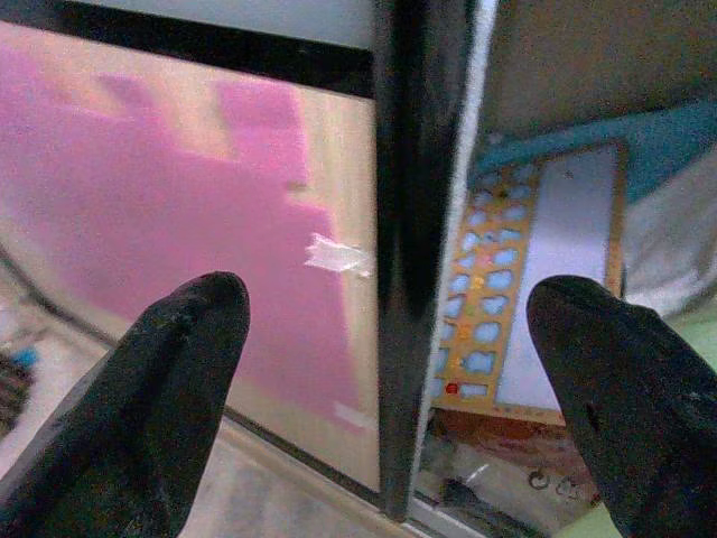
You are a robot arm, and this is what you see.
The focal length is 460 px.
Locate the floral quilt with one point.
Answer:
I don't see a floral quilt.
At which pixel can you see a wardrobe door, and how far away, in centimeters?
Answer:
<417, 224>, 22.0 centimeters
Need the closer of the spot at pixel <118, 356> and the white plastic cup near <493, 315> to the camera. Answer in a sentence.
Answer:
No white plastic cup in view, so I can't say.
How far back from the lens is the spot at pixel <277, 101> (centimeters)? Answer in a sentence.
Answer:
In camera coordinates, the spot at pixel <277, 101> has a depth of 21.2 centimeters.
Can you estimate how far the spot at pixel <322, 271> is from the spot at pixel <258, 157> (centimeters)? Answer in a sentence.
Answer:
The spot at pixel <322, 271> lies at a distance from the spot at pixel <258, 157> of about 8.3 centimeters.
